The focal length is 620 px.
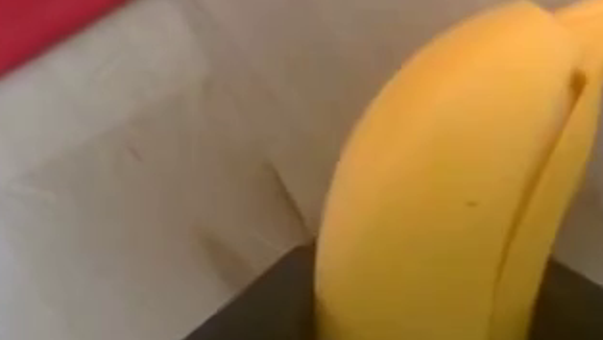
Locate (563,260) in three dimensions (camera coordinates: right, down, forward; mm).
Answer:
(43, 15, 97)

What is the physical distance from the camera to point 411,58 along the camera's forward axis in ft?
0.280

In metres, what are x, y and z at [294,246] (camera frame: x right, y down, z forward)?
(-0.001, 0.012, 0.102)

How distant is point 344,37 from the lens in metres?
0.092

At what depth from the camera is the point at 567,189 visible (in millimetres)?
78

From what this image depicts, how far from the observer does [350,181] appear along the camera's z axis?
0.082 meters

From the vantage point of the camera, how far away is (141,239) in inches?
4.11

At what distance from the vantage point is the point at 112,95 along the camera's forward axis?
0.098m

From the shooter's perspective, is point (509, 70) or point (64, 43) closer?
point (509, 70)

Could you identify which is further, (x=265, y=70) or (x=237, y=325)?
(x=265, y=70)

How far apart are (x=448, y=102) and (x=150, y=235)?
5.4 centimetres

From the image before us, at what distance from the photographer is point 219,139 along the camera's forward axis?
0.322ft

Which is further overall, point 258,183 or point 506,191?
point 258,183

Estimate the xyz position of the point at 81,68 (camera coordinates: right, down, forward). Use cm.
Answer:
(-3.3, -1.5, 9.7)

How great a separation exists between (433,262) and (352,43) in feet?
0.114

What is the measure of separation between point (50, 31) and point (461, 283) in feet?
0.226

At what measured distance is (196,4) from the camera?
93mm

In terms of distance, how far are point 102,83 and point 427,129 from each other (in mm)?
51

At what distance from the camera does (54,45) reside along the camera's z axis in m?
0.096
